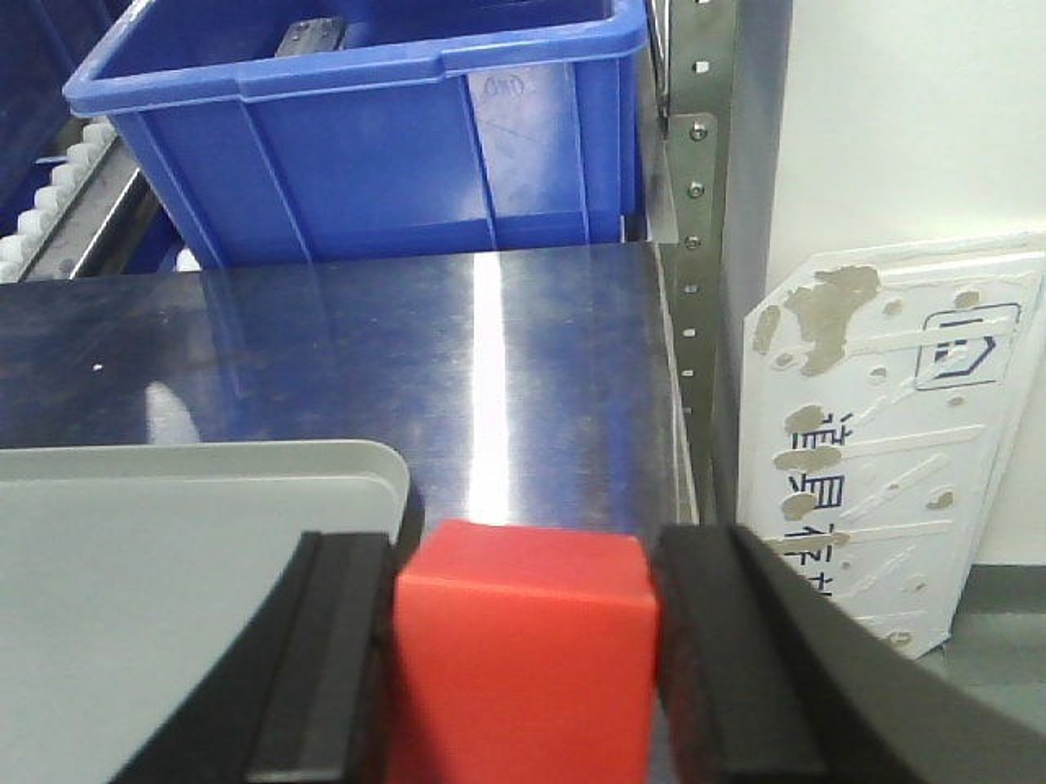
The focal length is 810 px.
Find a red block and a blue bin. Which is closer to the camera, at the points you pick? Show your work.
Red block: at (525, 628), depth ≈ 10.2 cm
Blue bin: at (466, 123), depth ≈ 48.9 cm
Depths: 10.2 < 48.9
Answer: red block
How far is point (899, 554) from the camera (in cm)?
102.6
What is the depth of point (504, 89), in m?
0.47
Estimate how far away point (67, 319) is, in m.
0.56
